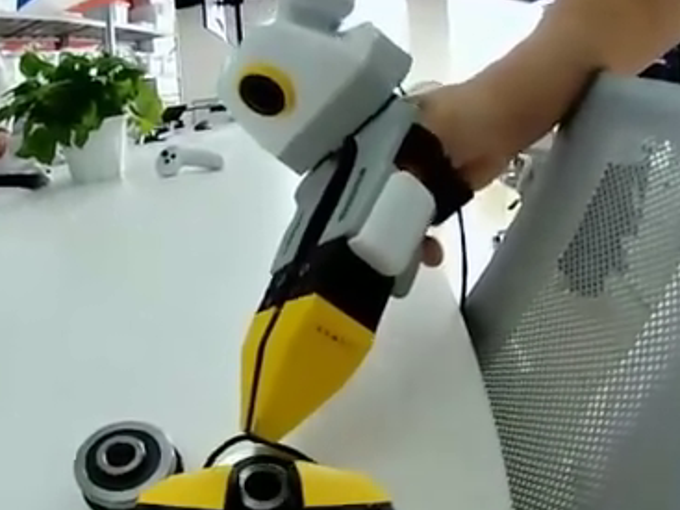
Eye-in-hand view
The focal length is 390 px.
Q: Relative to the point at (254,384), how far back does the point at (165,0) sit?
a: 772.0 cm b: 374.9 cm c: 1589.9 cm
A: b
Q: Which is farther from the spot the photo was taken from, the point at (597,175) or the point at (217,243)?
a: the point at (217,243) b: the point at (597,175)
A: a
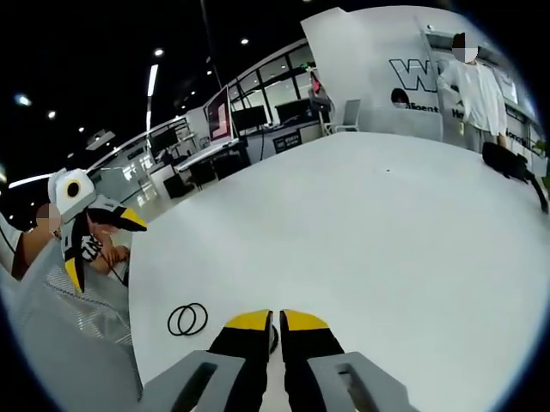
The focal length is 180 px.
Q: Relative to the point at (318,293), how far back does the point at (328,249) sit?
a: 22.8 cm b: 5.0 cm c: 10.6 cm d: 2.3 cm
A: b
Q: Which is farther from the spot the photo was taken from, the point at (191,144) or the point at (384,257)?
a: the point at (384,257) b: the point at (191,144)
A: b
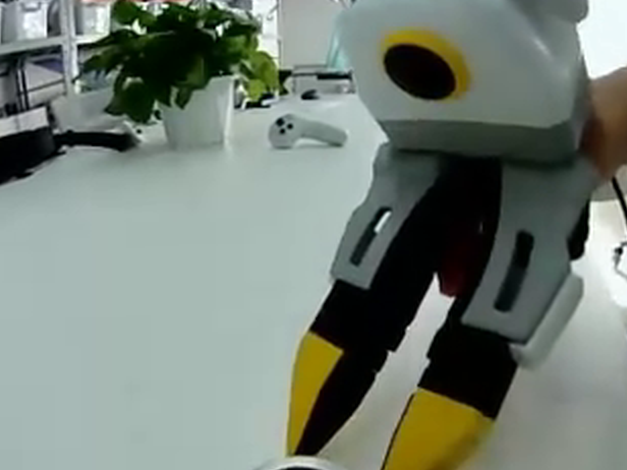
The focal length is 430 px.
Q: Relative to the point at (47,208), how far back does the point at (312,57) sit?
a: 479.5 cm b: 255.3 cm
A: a
Q: Which is farther from the spot the photo was taken from, the point at (241,310) or the point at (330,438)?
a: the point at (241,310) b: the point at (330,438)
A: a
